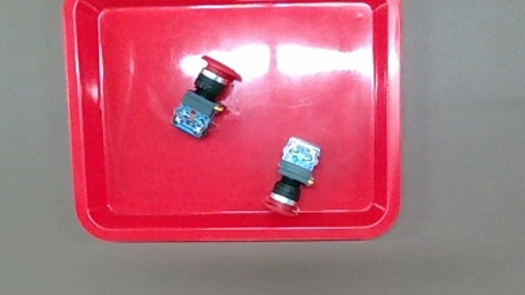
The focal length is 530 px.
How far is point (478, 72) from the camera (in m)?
0.540
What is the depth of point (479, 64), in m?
0.539
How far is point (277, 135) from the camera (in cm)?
55.4
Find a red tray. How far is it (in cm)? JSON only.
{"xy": [132, 146], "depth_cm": 56.0}
